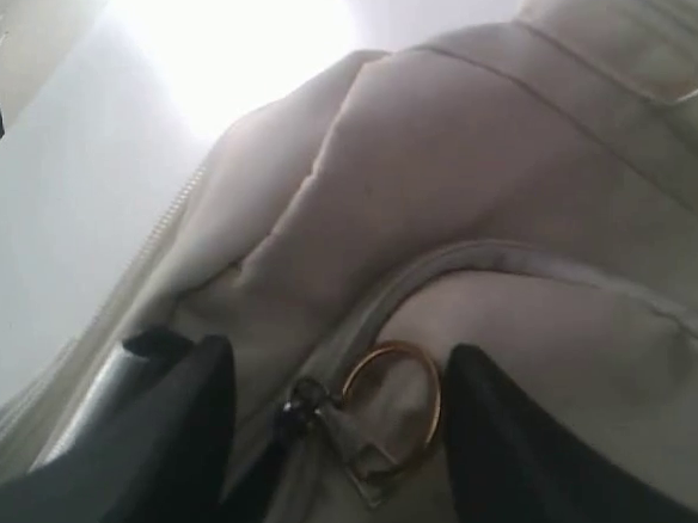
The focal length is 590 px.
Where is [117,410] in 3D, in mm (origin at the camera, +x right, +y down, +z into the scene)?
(-40, 26, 105)

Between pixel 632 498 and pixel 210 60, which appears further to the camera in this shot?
pixel 210 60

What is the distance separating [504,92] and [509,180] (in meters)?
0.02

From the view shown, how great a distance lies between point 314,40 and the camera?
470 mm

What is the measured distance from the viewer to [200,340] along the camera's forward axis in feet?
0.37

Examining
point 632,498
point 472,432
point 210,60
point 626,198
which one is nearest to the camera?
point 632,498

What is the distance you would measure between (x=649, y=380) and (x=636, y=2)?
0.08 metres

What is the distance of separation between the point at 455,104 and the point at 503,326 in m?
0.05

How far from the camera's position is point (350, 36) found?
1.464 ft

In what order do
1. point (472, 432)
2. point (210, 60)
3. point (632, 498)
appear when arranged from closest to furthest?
point (632, 498)
point (472, 432)
point (210, 60)

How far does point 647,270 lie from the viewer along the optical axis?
13.0 cm

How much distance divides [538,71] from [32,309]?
0.59 m

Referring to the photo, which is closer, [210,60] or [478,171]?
[478,171]

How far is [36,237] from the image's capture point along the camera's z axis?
0.65 m

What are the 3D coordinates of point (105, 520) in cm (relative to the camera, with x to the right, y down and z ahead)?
(-2.4, 2.6, 6.1)

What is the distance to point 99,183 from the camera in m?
0.60

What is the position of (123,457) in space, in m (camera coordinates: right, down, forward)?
(-0.028, 0.024, 0.075)

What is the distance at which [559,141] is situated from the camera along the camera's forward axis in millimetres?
131

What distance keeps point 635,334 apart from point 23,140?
32.90 inches

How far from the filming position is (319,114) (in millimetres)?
129

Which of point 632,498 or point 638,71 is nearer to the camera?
point 632,498

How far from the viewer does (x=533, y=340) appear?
11.1 centimetres

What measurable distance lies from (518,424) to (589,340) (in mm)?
33
